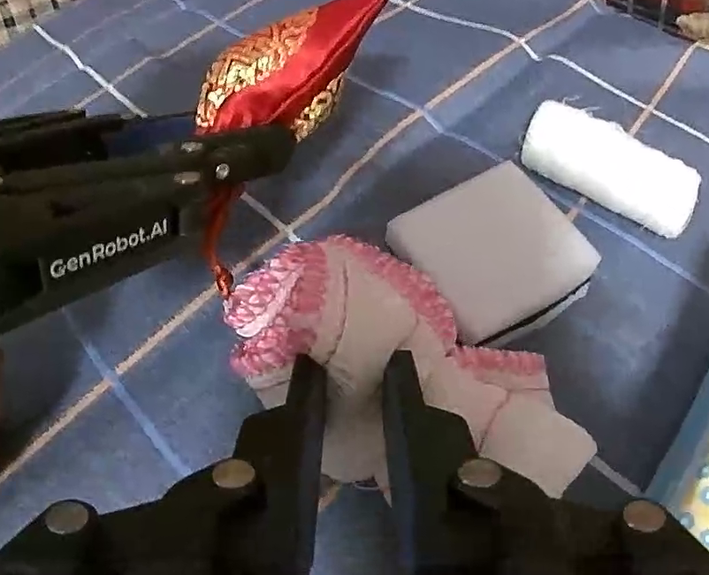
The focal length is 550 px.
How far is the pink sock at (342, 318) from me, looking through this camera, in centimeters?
around 12cm
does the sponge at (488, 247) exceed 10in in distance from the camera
no
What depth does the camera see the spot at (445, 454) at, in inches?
around 3in
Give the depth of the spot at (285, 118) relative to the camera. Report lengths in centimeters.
around 19cm
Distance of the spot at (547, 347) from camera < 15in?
yes
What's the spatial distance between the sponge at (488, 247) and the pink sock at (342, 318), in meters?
around 0.07m
